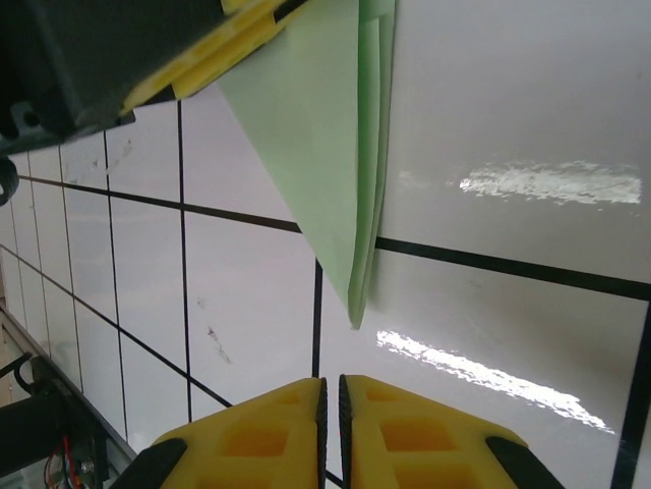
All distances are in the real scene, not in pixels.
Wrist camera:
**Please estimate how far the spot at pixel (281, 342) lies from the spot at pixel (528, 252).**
4.3 inches

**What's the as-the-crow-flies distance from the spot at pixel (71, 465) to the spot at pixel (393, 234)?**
17.3 inches

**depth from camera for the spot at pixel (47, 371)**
17.5 inches

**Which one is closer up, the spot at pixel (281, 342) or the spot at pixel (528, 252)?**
the spot at pixel (528, 252)

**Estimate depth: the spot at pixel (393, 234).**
5.1 inches

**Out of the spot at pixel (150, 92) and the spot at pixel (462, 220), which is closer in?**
the spot at pixel (150, 92)

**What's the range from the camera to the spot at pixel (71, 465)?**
15.6 inches

